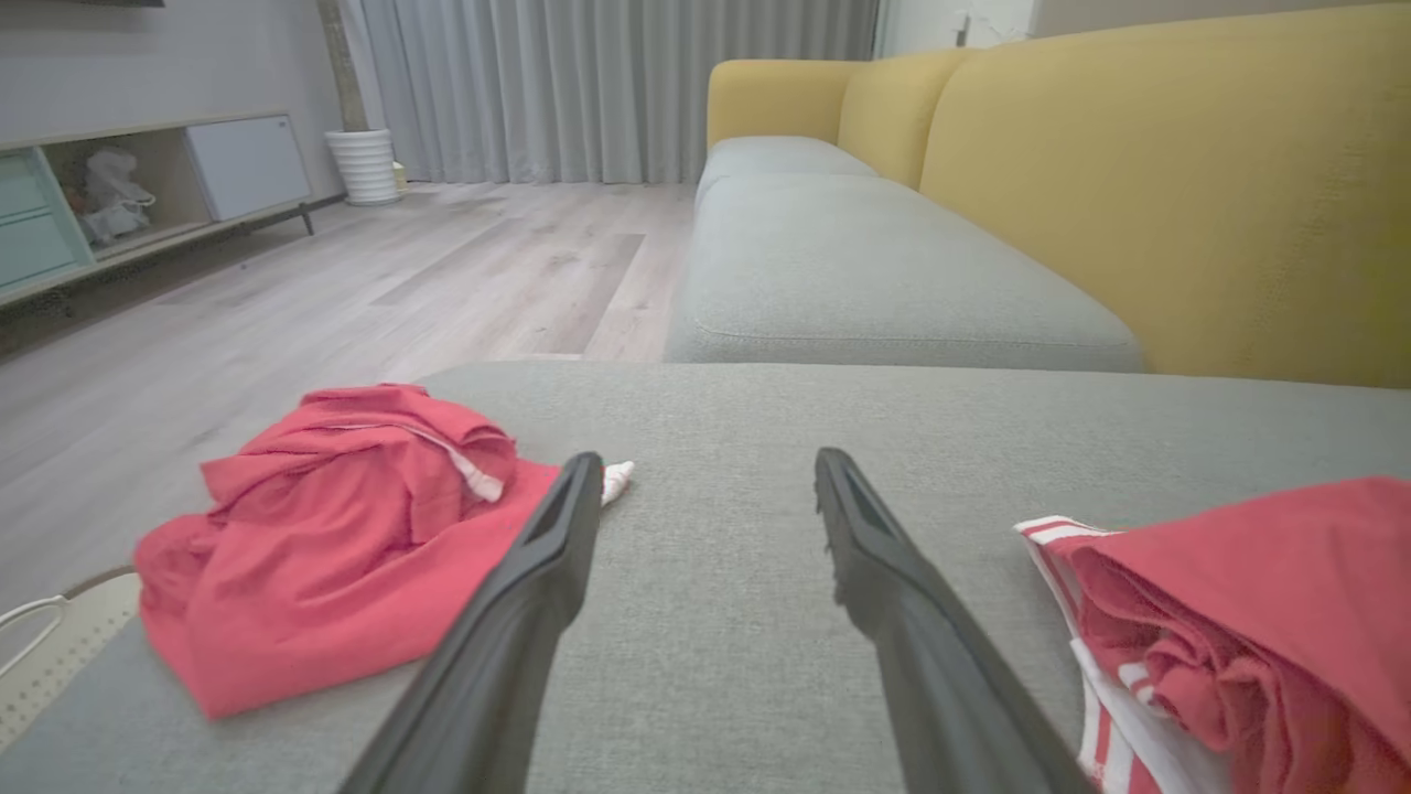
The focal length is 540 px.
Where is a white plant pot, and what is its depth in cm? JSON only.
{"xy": [359, 147], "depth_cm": 280.7}
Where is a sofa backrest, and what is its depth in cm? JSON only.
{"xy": [1177, 156], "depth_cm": 63.2}
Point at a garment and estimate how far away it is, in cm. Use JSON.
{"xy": [311, 582], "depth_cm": 22.2}
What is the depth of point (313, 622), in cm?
21.4
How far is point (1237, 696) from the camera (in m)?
0.146
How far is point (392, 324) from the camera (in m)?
1.494
